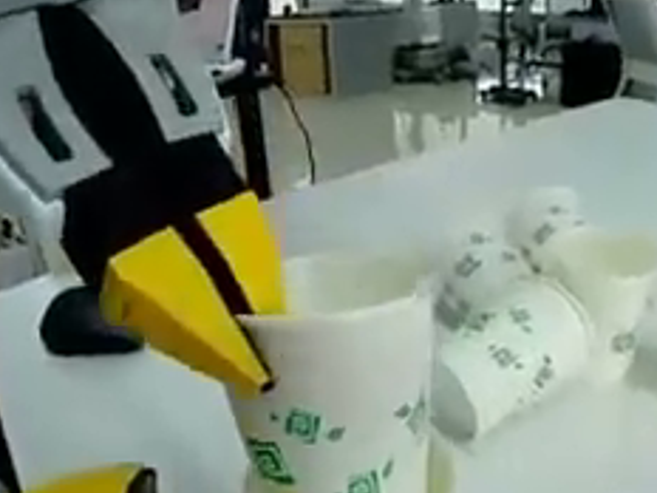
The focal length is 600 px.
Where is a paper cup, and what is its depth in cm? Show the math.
Pixel: (508, 358)
Endpoints: (476, 311), (533, 399)
Apparent size = sqrt((533 - 476)^2 + (399 - 311)^2) = 105 px
Physical size ≈ 5.7 cm
Distance from the camera = focal length * physical size / apparent size = 600 * 5.7 / 105 = 32.6 cm
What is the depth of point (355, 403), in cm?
14.6
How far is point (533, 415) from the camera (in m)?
0.328
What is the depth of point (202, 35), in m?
0.679
